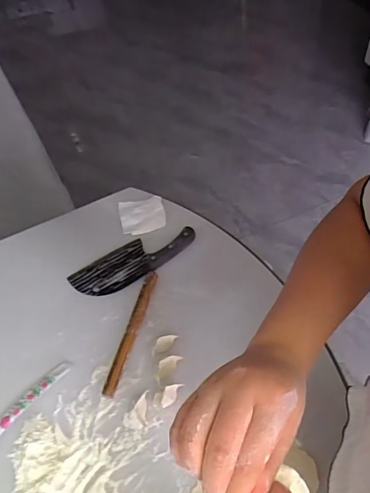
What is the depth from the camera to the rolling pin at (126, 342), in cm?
73.2
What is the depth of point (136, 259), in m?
0.804
